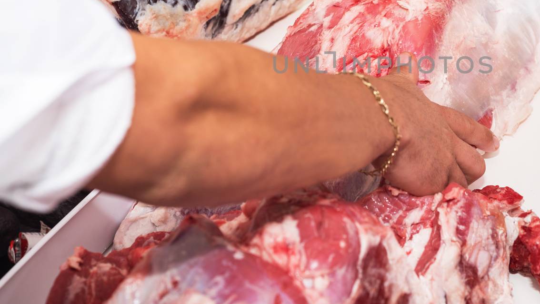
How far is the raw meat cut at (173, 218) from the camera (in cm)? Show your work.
Edges: (112, 247), (241, 204)
Actual size ≈ 12.2 cm
Apparent size = sqrt((241 - 112)^2 + (247 - 204)^2) = 136 px
Focal length ≈ 1010 px
Depth = focal length * actual size / apparent size = 1010 * 12.2 / 136 = 90.6 cm
